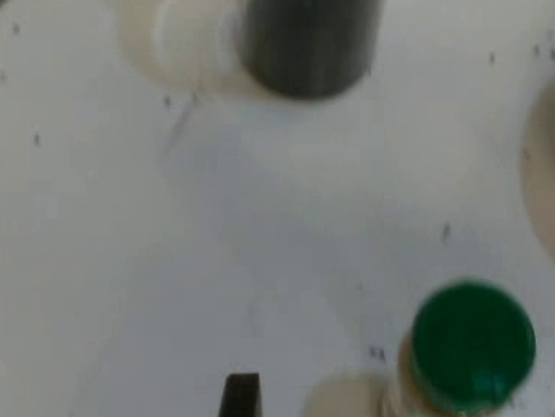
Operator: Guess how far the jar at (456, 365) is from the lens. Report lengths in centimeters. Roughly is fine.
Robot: 26
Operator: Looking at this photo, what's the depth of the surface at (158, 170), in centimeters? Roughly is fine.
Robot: 40
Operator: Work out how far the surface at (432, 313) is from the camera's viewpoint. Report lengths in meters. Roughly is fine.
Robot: 0.27
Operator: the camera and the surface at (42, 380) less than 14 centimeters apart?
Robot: No
